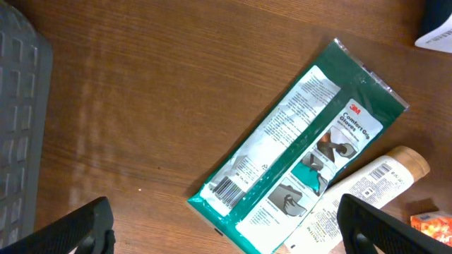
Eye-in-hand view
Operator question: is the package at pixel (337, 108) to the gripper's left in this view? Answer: no
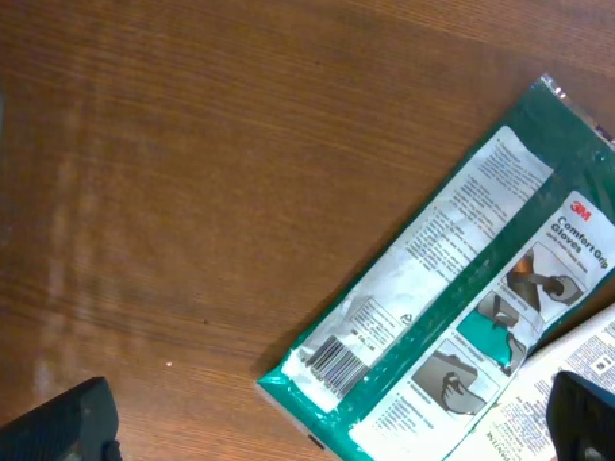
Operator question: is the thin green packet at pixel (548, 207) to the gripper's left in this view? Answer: no
